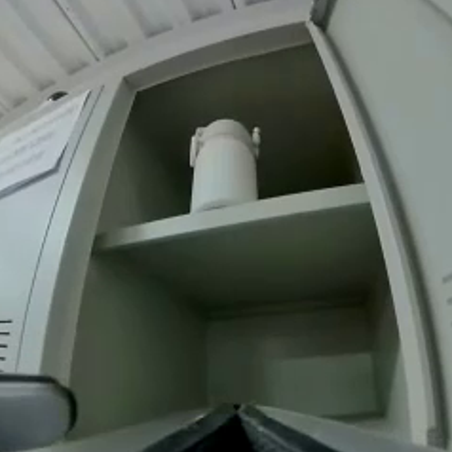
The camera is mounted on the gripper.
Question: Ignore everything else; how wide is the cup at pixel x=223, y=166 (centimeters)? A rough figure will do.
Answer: 7 centimeters

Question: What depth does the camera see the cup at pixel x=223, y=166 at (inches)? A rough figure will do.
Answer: 11 inches

